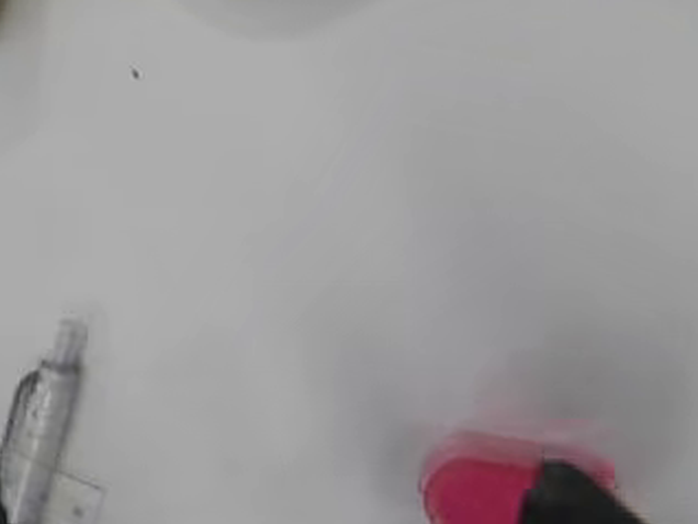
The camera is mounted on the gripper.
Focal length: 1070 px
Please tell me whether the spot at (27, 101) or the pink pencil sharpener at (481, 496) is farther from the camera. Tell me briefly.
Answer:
The spot at (27, 101), I'd say.
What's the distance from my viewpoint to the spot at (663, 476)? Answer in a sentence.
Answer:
The depth is 25.4 centimetres.
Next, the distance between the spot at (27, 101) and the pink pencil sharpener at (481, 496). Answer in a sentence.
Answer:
It comes to 15.9 centimetres.
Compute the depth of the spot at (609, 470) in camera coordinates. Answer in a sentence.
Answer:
The spot at (609, 470) sits about 25.5 centimetres away.
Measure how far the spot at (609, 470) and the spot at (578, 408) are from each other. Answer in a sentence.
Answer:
It comes to 1.5 centimetres.
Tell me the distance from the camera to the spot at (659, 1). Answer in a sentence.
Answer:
I'd say 25.9 centimetres.
